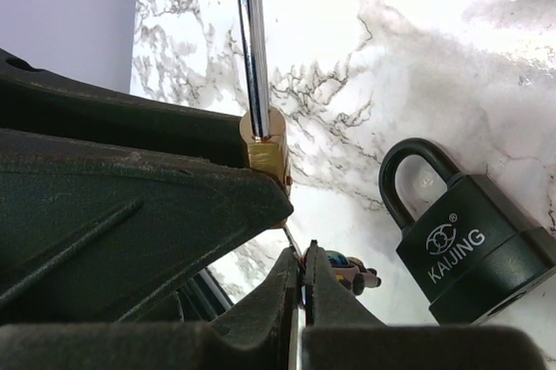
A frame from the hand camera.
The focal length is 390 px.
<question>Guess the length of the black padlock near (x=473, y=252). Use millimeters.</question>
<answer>Around 86mm long.</answer>
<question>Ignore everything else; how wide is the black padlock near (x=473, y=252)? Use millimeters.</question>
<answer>52mm or so.</answer>
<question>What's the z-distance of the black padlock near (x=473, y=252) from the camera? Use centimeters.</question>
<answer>Roughly 15.2cm.</answer>
